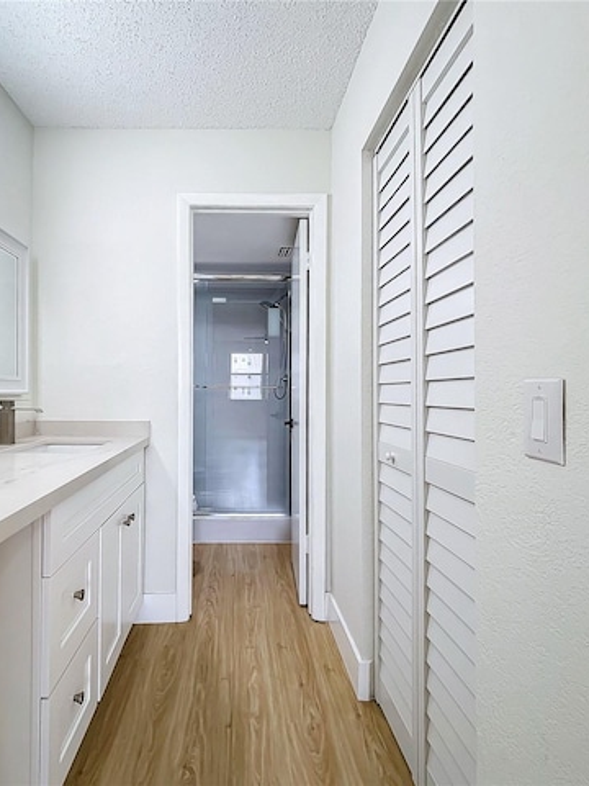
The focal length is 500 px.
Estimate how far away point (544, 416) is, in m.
0.688
